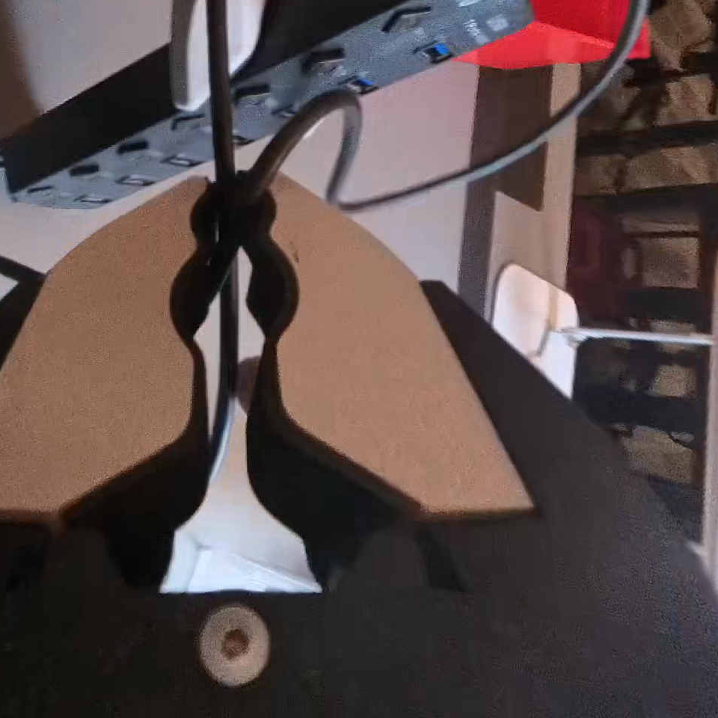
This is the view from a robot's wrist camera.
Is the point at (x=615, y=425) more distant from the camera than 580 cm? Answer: no
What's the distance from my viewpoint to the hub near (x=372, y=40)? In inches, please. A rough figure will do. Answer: Its depth is about 5 in.
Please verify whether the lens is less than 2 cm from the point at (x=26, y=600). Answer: no
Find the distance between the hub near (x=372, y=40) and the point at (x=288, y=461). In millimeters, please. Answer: I'd say 109 mm.
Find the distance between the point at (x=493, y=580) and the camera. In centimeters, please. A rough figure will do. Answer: 7 cm, roughly.
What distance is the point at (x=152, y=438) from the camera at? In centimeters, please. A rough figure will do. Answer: Around 7 cm.
